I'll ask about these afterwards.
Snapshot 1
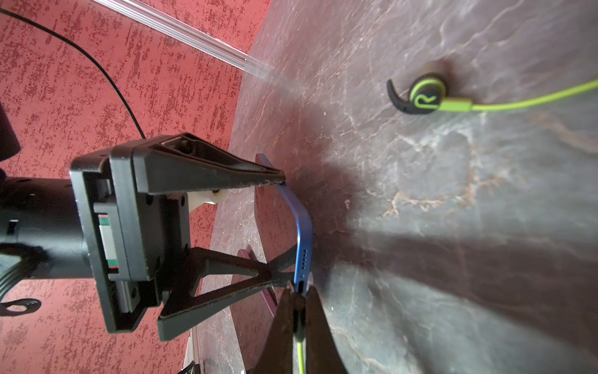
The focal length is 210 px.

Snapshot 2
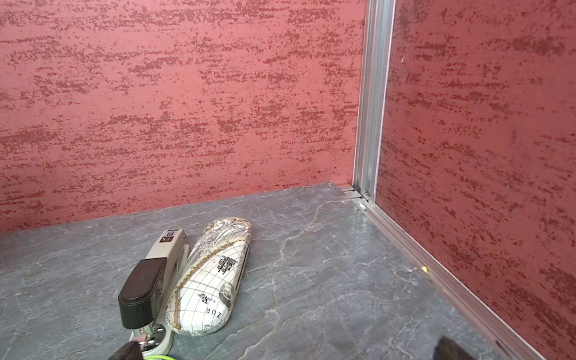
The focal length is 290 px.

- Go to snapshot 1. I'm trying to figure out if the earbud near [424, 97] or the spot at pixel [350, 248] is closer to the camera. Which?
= earbud near [424, 97]
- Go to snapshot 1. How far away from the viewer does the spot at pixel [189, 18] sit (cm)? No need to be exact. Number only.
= 58
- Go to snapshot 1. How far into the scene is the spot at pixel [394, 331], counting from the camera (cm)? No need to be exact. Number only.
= 9
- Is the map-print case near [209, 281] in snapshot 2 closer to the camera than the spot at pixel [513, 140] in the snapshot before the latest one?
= no
